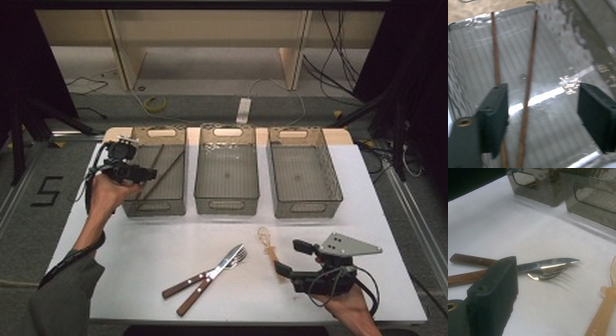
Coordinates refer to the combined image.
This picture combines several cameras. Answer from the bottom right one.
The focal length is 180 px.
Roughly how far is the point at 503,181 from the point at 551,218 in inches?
10.51

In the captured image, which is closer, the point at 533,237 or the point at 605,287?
the point at 605,287

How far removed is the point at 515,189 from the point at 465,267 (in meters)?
0.23

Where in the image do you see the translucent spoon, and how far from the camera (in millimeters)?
[608,306], 174 millimeters

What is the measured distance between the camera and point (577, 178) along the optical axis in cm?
26.5

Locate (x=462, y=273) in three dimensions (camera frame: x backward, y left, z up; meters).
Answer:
(-0.275, 0.097, -0.031)

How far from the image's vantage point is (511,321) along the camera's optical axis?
8.18 inches

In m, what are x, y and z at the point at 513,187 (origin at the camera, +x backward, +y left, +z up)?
(-0.441, 0.040, 0.151)

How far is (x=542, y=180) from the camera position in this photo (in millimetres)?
338

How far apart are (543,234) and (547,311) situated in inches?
5.55

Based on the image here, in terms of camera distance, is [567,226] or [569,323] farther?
[567,226]

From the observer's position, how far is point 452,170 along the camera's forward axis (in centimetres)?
110.8

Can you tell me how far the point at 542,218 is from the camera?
34.3 cm

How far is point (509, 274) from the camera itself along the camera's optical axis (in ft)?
0.29

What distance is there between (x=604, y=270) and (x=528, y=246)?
0.13 metres

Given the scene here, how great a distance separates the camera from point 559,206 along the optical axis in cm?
35.8

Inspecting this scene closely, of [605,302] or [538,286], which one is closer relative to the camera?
[605,302]

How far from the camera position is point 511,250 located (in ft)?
0.98
